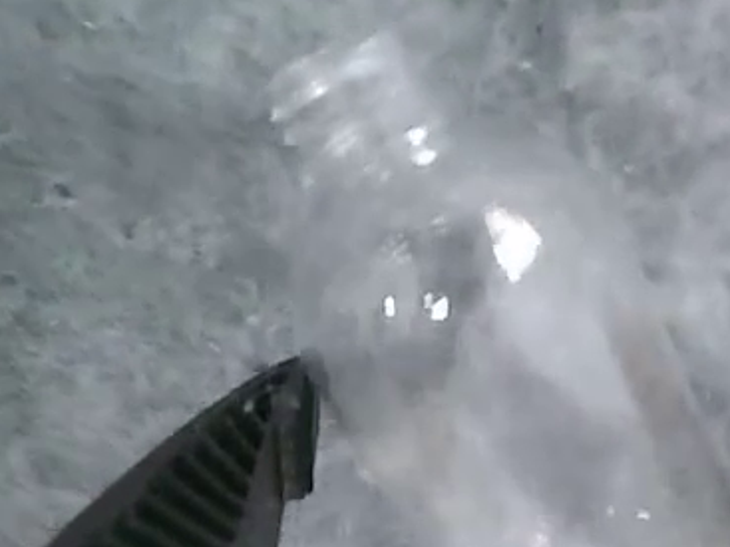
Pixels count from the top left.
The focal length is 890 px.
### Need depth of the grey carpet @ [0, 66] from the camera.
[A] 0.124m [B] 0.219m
A

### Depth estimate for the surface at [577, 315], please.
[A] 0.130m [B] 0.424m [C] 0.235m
A

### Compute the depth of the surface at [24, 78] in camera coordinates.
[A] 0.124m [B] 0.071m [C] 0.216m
A

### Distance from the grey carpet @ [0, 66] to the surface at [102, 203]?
0.022m.

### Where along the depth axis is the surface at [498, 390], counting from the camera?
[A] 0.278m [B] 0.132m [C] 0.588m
B

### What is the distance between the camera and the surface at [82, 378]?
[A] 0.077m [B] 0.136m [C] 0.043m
B

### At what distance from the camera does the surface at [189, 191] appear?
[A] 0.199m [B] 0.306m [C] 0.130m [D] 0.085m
C

